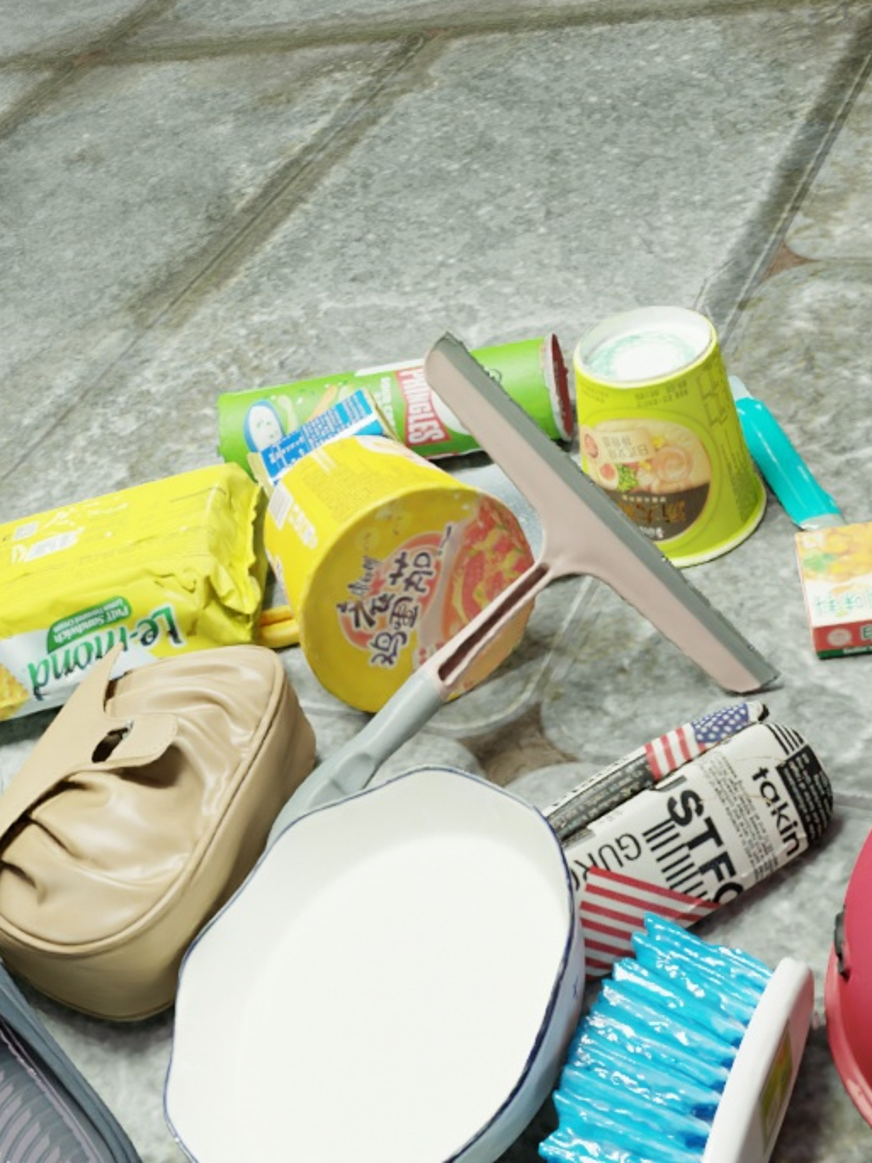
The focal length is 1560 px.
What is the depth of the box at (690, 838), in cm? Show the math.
Edge pixels: (575, 893), (815, 753)
Real span across the view ≈ 13.1 cm
Span in the image = √((815 - 575)² + (893 - 753)²) = 278 px
Depth = focal length × real span / span in the image = 1560 × 13.1 / 278 = 73.5 cm
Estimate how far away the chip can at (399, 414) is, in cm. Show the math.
Edge pixels: (218, 443), (570, 387)
Real span across the view ≈ 23.9 cm
Span in the image = √((570 - 218)² + (443 - 387)²) = 356 px
Depth = focal length × real span / span in the image = 1560 × 23.9 / 356 = 104.7 cm
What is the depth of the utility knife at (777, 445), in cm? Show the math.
Edge pixels: (728, 380), (832, 526)
Real span across the view ≈ 10.9 cm
Span in the image = √((832 - 728)² + (526 - 380)²) = 179 px
Depth = focal length × real span / span in the image = 1560 × 10.9 / 179 = 95.0 cm
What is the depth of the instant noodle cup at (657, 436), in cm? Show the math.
Edge pixels: (621, 312), (700, 564)
Real span across the view ≈ 15.4 cm
Span in the image = √((700 - 621)² + (564 - 312)²) = 264 px
Depth = focal length × real span / span in the image = 1560 × 15.4 / 264 = 91.0 cm
